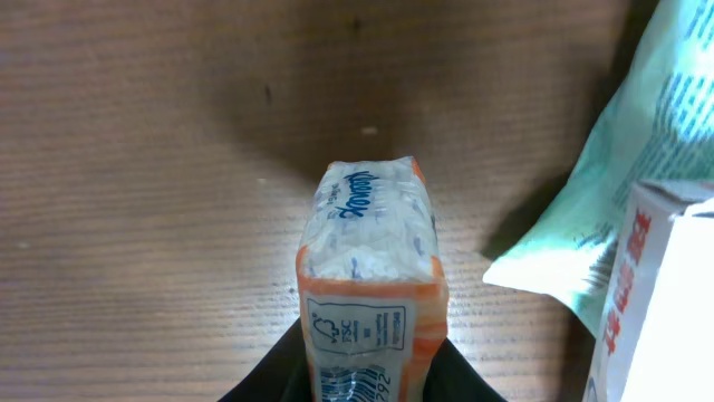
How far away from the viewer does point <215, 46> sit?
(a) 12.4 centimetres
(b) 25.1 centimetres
(a)
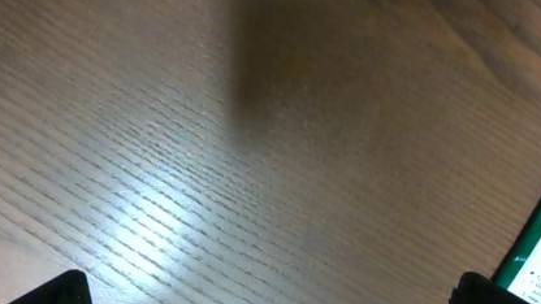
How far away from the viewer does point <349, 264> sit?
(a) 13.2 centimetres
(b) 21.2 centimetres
(b)
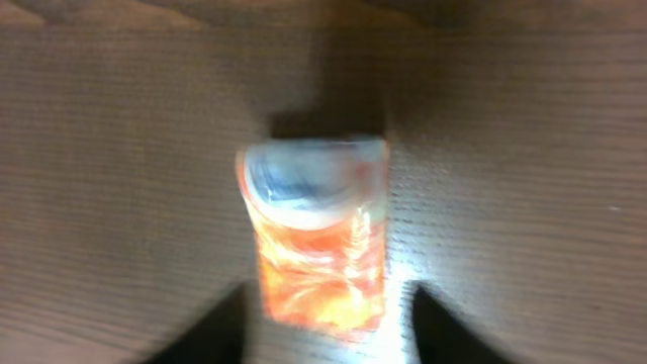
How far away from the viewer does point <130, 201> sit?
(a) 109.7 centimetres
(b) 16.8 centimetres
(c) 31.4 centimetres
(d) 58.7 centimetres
(b)
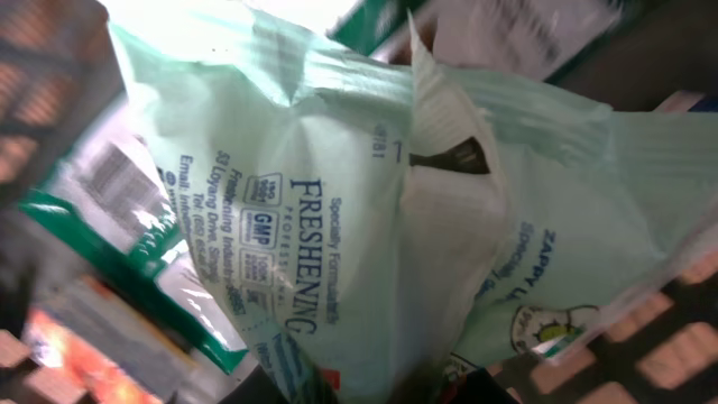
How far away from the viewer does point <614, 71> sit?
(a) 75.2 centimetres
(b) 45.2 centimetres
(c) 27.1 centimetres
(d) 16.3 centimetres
(d)
